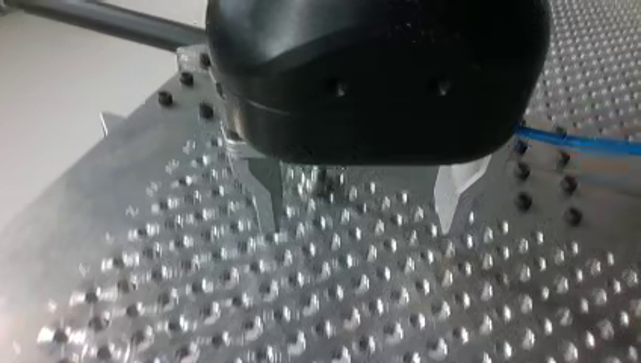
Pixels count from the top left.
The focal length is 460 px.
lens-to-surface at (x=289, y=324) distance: 205 mm
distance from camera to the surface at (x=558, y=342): 216 mm
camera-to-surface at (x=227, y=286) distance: 215 mm
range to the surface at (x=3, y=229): 222 mm
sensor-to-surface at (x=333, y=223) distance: 253 mm
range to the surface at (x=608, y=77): 434 mm
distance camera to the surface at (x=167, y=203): 247 mm
